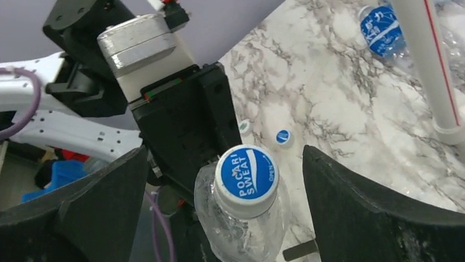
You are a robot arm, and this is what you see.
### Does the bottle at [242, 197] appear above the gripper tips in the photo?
No.

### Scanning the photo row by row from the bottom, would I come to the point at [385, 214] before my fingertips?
Yes.

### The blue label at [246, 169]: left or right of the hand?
Right.

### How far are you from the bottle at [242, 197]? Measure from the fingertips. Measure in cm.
Approx. 2.4 cm.

